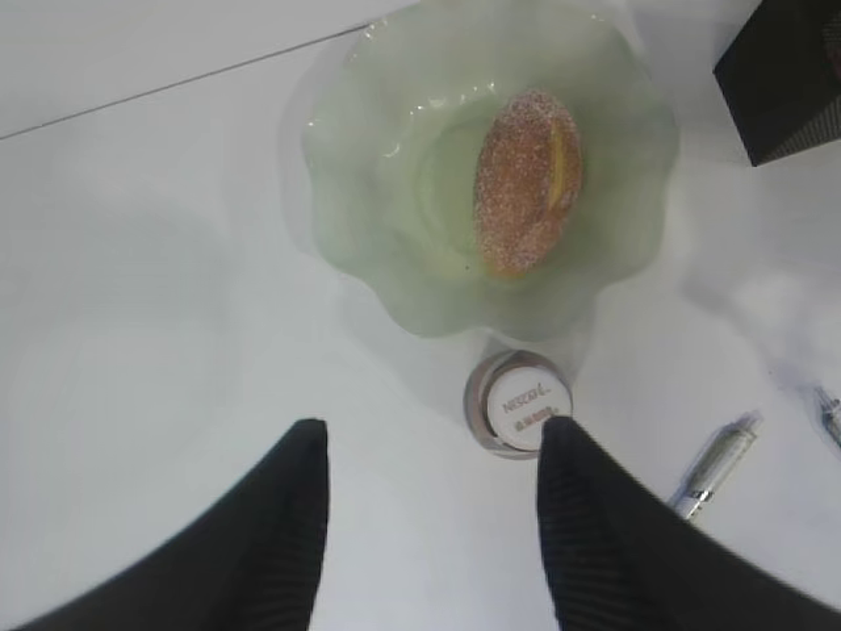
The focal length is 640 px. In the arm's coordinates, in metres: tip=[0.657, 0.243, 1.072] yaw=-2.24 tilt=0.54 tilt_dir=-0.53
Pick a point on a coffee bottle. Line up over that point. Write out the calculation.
Coffee bottle: at (519, 402)
Spot straight below the gripper: (461, 423)
Gap right in the picture: about 0.024 m
Gap up in the picture: about 0.011 m
Picture right, in the arm's axes = (cos(yaw), sin(yaw)) = (cos(-2.24), sin(-2.24)) = (-0.620, -0.784)
Picture up, in the arm's axes = (-sin(yaw), cos(yaw)) = (0.784, -0.620)
Move = gap right * picture right + gap up * picture up = 0.024 * (-0.620, -0.784) + 0.011 * (0.784, -0.620) = (-0.006, -0.026) m
New position = tip + move = (0.657, 0.243) + (-0.006, -0.026) = (0.651, 0.217) m
Distance to move = sqrt((-0.006)^2 + (-0.026)^2) = 0.027 m
Lined up to begin with (within 0.02 m)? 0.027 >= 0.02, so no
